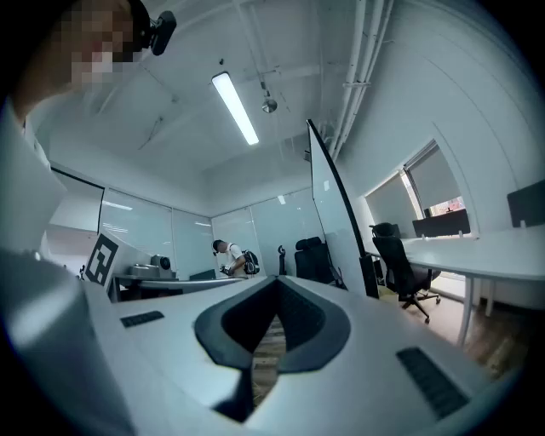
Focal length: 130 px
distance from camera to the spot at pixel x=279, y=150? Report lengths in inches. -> The spot at pixel x=279, y=150 sits about 122 in away.
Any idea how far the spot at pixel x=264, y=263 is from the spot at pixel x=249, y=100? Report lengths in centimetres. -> Estimated: 328 cm.
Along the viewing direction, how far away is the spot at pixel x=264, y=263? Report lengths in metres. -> The camera is 2.81 m from the spot at pixel x=264, y=263.
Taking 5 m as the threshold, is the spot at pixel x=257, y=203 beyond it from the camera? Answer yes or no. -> No.
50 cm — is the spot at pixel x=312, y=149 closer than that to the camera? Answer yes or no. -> No.
